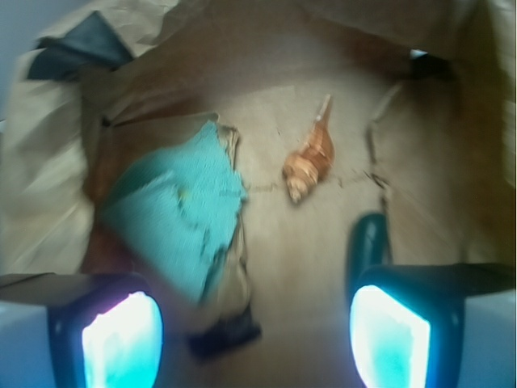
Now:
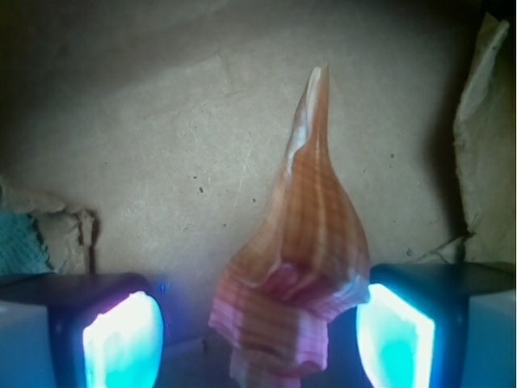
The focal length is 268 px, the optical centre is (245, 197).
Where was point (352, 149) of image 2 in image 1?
[338, 128]
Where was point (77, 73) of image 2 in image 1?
[241, 82]
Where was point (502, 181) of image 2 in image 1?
[397, 148]
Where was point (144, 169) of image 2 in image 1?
[259, 122]
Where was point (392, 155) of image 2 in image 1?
[353, 133]
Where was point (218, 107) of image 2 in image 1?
[290, 104]
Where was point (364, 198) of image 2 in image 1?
[339, 146]
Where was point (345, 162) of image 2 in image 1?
[334, 132]
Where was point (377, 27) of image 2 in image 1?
[357, 81]
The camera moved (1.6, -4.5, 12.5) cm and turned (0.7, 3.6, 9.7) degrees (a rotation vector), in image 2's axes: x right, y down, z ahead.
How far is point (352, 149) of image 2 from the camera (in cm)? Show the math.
Same point in image 1: (338, 128)
Lens distortion: small
Corrected for the turn = (338, 128) rotated by (-0.7, -3.6, -9.7) degrees = (307, 120)
Shift in x = 307 - 352 = -45 px
Pixels from centre = 307 - 245 = 62 px
Depth = (focal length * move right - pixels from centre * move ahead) / shift = (268 * 1.6 - 62 * 12.5) / (-45) = (428.8 - 775) / (-45) = -346.2 / (-45) = 7.7 cm
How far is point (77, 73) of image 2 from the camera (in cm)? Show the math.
Same point in image 1: (241, 82)
Lens distortion: too large to triangulate
Depth ≈ 6.8 cm
